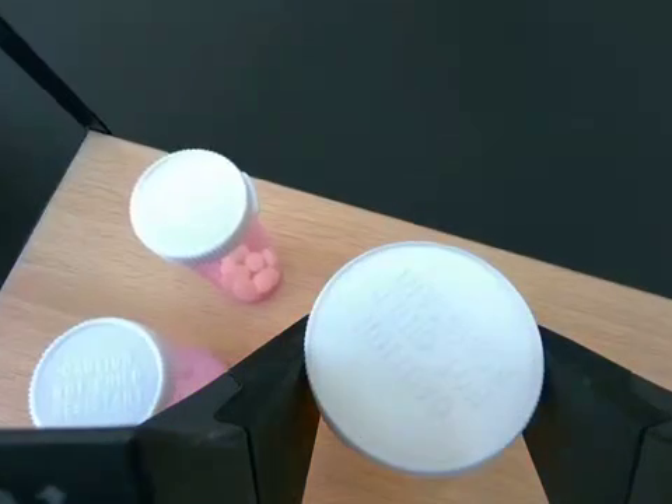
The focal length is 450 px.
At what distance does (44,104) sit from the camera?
21.8 centimetres

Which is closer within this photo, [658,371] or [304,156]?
[658,371]

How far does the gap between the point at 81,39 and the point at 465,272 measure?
0.248 m

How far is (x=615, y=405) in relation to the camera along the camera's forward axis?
0.061 meters

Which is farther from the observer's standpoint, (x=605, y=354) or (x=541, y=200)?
(x=541, y=200)

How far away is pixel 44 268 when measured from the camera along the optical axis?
0.559 feet

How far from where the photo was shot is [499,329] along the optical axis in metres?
0.086

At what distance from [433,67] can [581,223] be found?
10.9 centimetres

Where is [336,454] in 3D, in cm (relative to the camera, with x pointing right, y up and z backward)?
(0.0, -6.4, -14.4)

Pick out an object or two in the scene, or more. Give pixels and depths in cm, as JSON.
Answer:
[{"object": "white-capped bottle", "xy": [424, 352], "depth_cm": 8.7}, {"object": "white cap", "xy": [343, 422], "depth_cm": 8.2}]

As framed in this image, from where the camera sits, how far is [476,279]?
9.1cm

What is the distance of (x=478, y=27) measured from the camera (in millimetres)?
239

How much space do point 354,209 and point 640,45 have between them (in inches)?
7.70

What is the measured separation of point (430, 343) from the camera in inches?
3.43

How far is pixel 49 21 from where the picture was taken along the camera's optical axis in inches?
9.82

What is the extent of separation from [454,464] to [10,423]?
148 millimetres

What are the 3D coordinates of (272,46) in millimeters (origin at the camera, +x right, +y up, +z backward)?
(-33, 107, -241)

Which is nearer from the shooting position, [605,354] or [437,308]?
[437,308]
